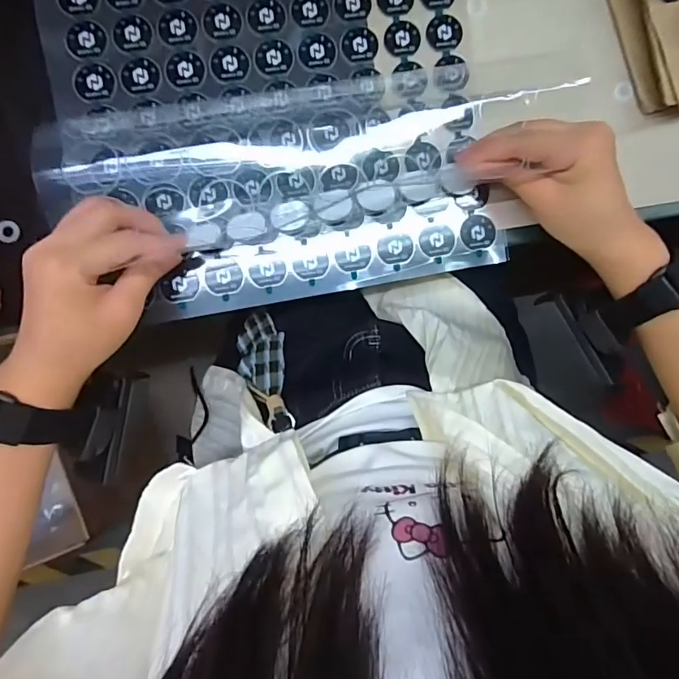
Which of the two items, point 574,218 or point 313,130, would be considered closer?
point 574,218

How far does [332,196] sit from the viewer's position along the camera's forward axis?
30.3 cm

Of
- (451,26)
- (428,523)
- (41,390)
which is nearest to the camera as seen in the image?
(428,523)

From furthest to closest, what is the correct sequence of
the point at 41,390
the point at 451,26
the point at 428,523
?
the point at 451,26, the point at 41,390, the point at 428,523

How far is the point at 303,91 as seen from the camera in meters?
0.297

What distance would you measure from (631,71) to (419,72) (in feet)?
0.486

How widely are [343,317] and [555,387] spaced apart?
22.8 centimetres

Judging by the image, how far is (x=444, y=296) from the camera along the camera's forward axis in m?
0.428

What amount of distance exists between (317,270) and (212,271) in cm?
7.0

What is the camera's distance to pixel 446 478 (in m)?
0.221

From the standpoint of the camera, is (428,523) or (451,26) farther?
(451,26)

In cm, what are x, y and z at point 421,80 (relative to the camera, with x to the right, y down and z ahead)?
(5.6, -17.6, 29.7)

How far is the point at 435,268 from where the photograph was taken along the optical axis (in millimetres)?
311

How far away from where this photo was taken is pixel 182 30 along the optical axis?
11.50 inches

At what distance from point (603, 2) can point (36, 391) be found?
17.10 inches

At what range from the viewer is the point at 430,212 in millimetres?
305

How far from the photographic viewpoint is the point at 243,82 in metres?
0.297

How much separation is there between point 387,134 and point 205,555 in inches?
10.46

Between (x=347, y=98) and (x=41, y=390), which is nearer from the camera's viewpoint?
(x=41, y=390)

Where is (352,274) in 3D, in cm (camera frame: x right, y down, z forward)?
(0.9, -4.6, 31.1)

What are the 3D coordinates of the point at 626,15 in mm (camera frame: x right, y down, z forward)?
(196, -222, 288)

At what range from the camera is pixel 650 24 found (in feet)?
0.908

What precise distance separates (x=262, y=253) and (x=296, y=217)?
0.033 metres
